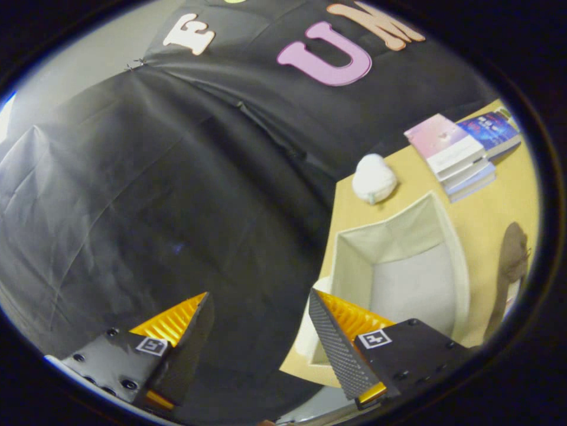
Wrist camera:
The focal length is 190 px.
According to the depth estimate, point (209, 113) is 0.646 m from the camera.
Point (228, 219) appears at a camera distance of 0.565 m.
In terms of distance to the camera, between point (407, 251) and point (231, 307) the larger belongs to point (231, 307).
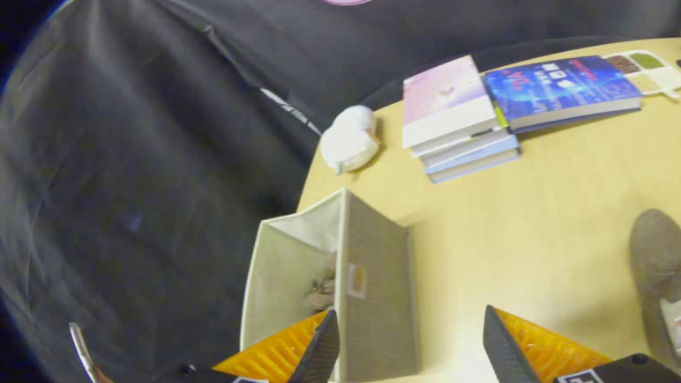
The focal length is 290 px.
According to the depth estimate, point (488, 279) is 0.332 m from the camera.
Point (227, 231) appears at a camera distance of 0.751 m.
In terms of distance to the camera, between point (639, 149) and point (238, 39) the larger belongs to point (238, 39).
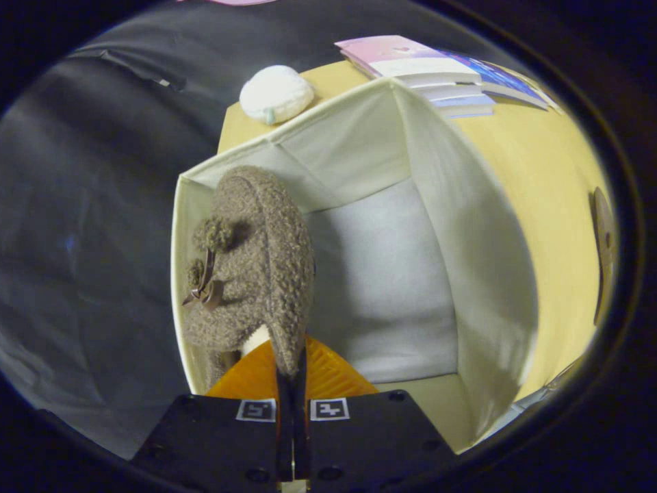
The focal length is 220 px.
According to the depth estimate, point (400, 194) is 0.251 m from the camera.
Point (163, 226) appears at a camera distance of 0.417 m.
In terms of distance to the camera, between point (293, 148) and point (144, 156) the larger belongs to point (144, 156).
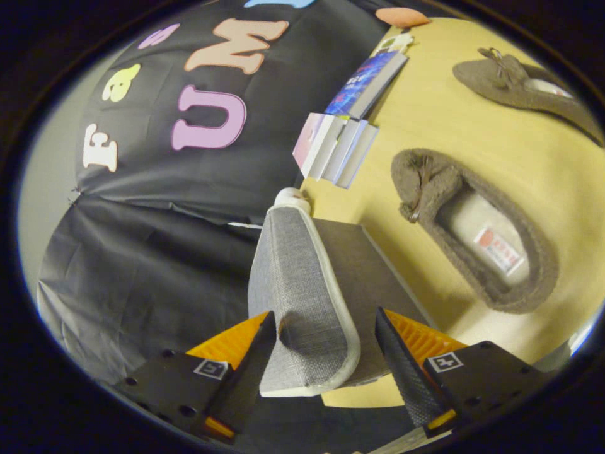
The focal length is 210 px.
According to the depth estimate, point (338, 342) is 0.117 m from the camera.
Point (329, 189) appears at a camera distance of 0.541 m.
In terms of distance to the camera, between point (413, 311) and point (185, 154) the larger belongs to point (185, 154).
